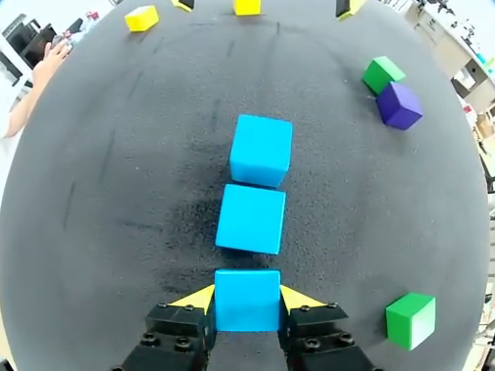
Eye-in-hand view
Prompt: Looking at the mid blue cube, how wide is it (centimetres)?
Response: 3.0

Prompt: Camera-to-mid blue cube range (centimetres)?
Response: 9.7

